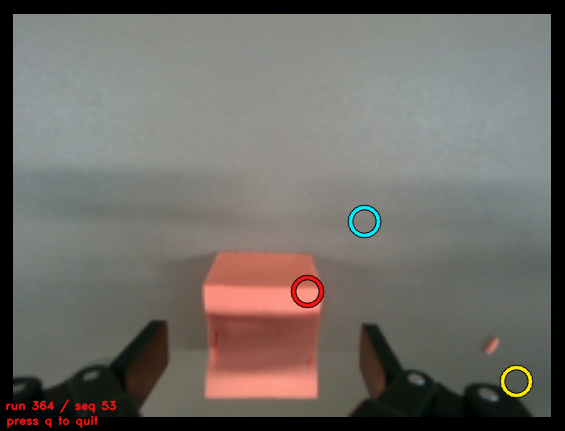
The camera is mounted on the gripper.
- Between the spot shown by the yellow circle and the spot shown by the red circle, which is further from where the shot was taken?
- The spot shown by the yellow circle is deeper.
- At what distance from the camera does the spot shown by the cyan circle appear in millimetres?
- The camera is 210mm from the spot shown by the cyan circle.
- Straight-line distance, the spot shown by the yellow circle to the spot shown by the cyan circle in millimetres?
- My estimate is 172mm.
